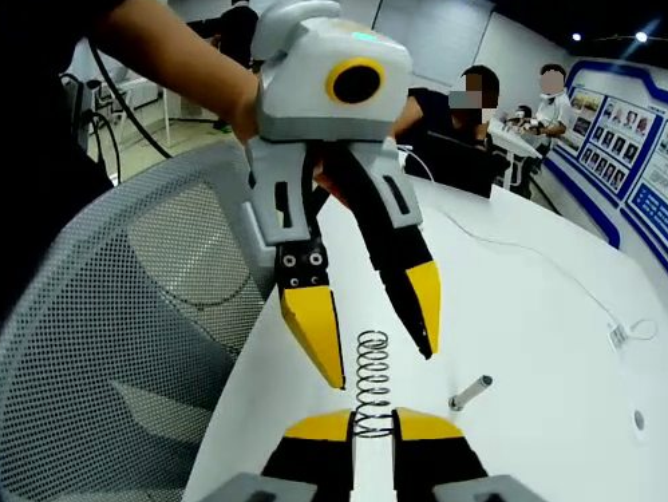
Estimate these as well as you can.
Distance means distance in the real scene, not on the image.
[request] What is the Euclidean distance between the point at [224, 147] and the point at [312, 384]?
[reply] 9.5 inches
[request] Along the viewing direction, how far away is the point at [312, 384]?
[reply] 9.0 inches
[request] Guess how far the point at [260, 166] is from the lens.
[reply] 5.4 inches
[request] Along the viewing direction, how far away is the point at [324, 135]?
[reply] 5.6 inches
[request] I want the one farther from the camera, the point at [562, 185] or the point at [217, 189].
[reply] the point at [562, 185]
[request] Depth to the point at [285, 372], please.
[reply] 9.2 inches
